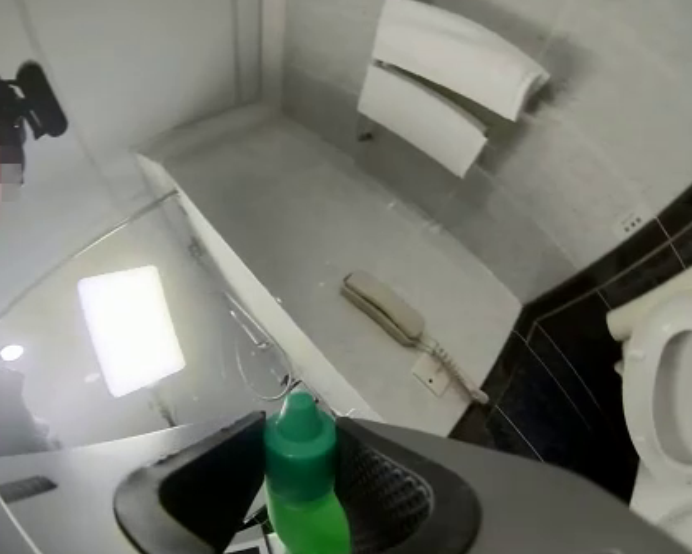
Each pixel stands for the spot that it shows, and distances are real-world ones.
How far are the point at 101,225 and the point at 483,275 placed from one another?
1.42 metres

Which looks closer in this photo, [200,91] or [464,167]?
[464,167]

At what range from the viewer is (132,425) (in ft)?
2.45

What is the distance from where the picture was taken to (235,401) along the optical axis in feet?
2.85

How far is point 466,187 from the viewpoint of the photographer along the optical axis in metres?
0.68

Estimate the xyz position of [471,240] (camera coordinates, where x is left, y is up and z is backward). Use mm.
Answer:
(-397, 114, -767)

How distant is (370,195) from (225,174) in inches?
19.28

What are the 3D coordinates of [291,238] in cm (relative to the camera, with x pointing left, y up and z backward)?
(14.6, 10.4, -66.4)

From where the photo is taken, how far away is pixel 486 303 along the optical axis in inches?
27.93

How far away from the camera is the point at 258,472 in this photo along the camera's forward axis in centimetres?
8.5

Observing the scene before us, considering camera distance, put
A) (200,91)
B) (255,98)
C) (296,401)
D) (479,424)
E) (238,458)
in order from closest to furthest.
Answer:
(238,458) < (296,401) < (479,424) < (200,91) < (255,98)

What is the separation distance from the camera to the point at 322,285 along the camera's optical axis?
2.025 feet

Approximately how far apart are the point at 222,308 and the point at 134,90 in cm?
92.5

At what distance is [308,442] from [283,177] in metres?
0.82

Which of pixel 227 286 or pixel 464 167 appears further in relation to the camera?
pixel 227 286

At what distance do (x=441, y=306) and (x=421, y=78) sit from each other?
582 millimetres

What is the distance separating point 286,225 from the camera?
2.239ft

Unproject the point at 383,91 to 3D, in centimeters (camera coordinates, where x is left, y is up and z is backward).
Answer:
(-11.5, 48.6, -58.5)

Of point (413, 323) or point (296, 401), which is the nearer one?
point (296, 401)

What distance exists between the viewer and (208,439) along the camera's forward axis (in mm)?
64

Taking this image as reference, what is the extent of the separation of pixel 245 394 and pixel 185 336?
37.2 cm

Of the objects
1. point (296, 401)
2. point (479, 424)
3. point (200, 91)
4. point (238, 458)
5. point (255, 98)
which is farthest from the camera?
point (255, 98)

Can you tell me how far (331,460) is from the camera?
89 mm
